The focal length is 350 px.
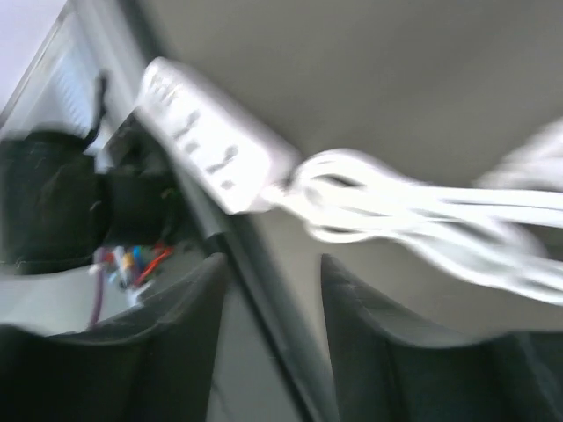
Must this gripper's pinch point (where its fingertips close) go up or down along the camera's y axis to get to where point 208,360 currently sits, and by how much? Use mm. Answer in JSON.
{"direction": "down", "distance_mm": 26}

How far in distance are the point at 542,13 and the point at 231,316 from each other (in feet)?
0.873

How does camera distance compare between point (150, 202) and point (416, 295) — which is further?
point (150, 202)

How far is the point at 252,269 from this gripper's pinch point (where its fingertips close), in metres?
0.124

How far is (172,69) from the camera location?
0.283m

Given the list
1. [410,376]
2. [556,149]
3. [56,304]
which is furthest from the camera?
[56,304]

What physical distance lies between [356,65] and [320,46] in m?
0.033

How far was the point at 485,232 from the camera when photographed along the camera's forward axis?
0.158 m

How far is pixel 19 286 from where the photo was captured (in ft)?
1.540

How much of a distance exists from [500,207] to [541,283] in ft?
0.124

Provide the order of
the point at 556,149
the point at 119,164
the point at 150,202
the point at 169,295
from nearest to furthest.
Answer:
the point at 169,295
the point at 556,149
the point at 150,202
the point at 119,164

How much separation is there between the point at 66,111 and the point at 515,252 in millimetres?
472

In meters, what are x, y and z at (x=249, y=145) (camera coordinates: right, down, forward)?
(-0.021, -0.045, 0.228)

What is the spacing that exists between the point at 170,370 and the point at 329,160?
165mm

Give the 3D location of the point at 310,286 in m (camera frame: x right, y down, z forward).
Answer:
(0.020, 0.050, 0.238)

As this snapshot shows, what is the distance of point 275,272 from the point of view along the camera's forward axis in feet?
0.836

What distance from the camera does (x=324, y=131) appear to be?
0.769 feet

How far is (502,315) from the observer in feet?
0.581

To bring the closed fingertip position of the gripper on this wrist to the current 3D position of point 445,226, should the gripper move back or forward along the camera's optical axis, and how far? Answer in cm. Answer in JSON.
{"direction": "forward", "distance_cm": 2.4}

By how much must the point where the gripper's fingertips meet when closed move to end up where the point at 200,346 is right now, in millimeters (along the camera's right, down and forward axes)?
(-19, 17, -53)

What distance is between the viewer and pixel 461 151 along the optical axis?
7.45 inches

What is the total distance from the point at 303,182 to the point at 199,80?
15.2 centimetres

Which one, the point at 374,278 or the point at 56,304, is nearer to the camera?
the point at 374,278

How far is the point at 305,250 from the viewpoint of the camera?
0.241m

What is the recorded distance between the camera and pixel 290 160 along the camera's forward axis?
24.1cm

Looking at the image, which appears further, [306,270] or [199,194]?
[199,194]

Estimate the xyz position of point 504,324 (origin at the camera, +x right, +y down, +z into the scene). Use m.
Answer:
(0.116, 0.058, 0.177)
